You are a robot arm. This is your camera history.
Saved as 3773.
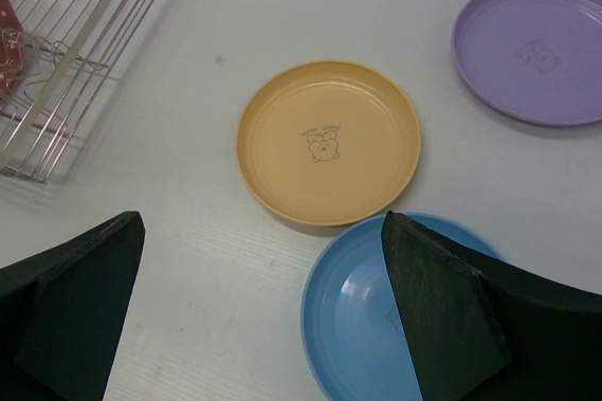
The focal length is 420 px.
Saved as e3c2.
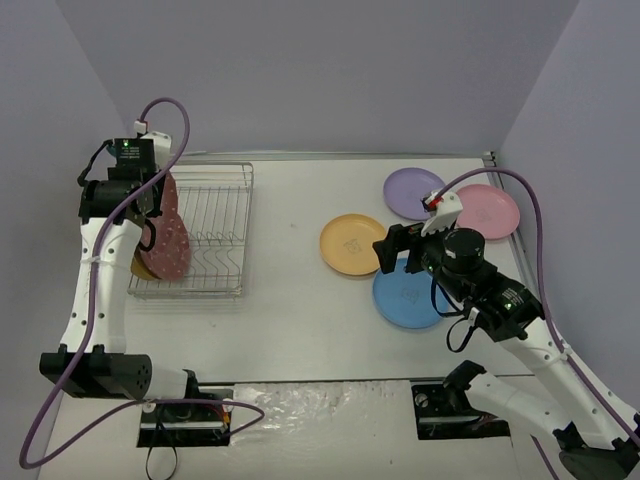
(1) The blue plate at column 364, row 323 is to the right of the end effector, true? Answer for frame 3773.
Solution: yes
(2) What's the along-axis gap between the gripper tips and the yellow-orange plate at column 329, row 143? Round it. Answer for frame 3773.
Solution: 24 centimeters
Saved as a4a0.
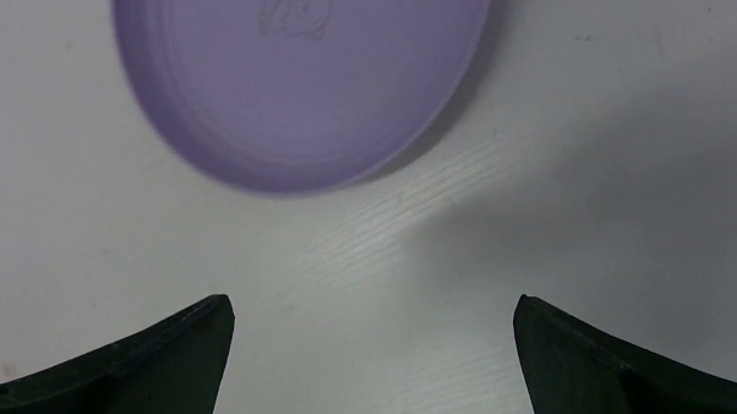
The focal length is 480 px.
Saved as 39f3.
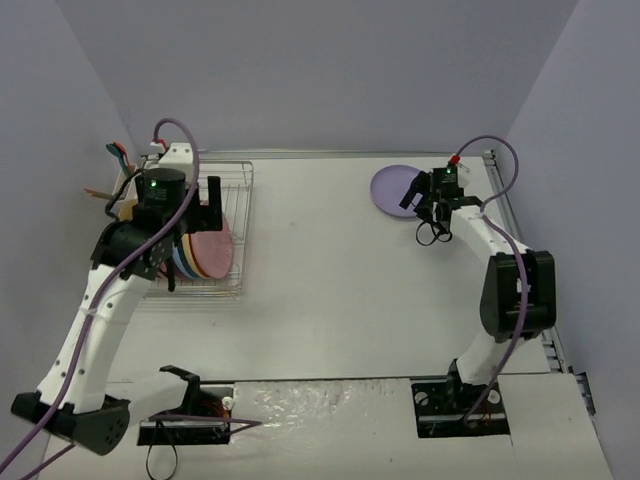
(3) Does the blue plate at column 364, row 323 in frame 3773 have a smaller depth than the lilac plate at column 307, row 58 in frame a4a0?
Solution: no
